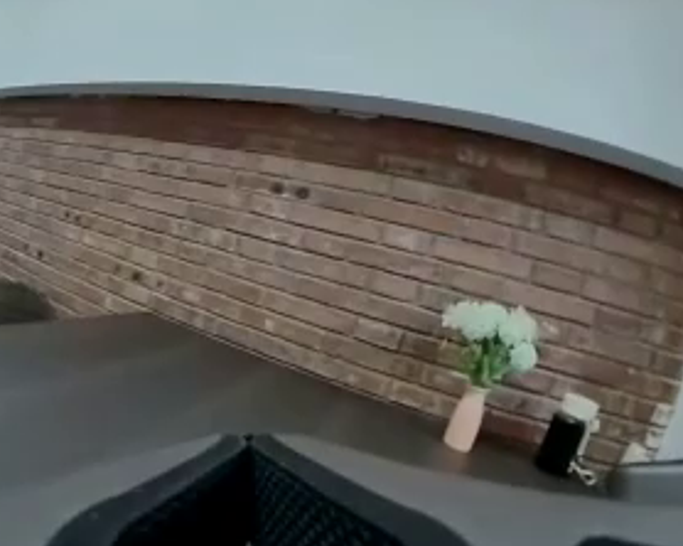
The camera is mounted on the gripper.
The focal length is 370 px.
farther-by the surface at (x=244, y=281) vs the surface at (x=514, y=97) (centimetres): 22.4
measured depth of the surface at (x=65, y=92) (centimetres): 100.0
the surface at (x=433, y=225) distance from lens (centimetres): 88.9
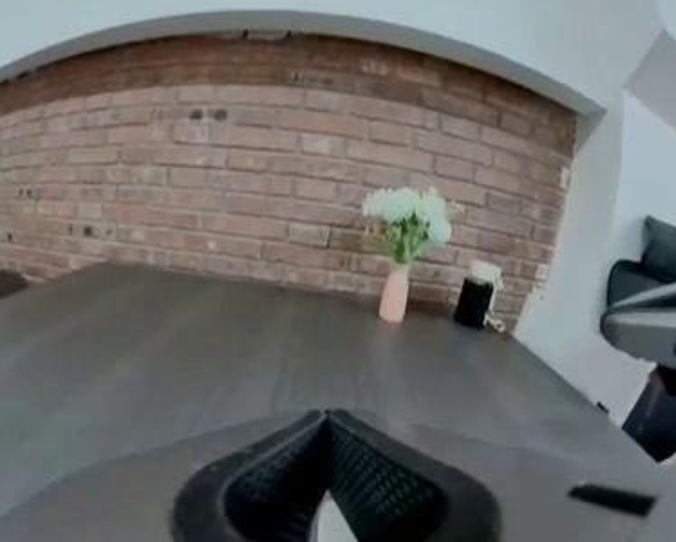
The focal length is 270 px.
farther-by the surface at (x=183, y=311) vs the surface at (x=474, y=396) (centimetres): 11.8
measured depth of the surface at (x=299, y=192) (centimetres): 69.1
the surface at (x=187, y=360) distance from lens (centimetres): 35.5
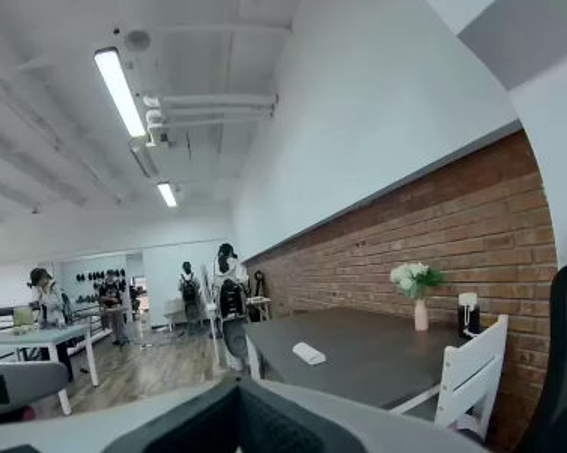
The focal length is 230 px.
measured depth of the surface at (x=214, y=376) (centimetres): 204.8
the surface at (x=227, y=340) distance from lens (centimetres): 210.8
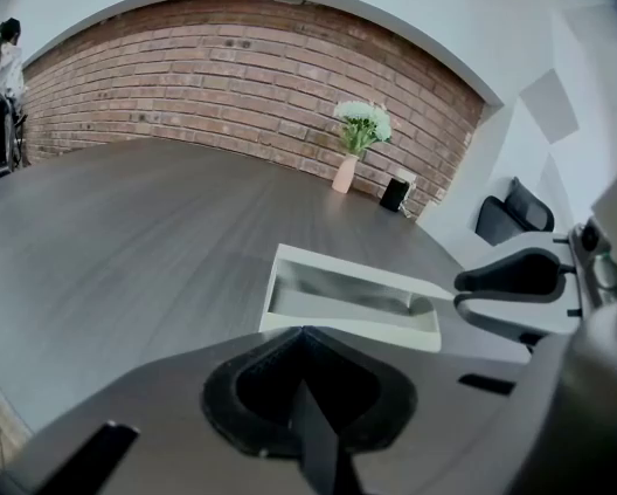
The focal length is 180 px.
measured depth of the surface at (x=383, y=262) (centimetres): 26.6
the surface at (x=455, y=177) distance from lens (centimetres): 67.8
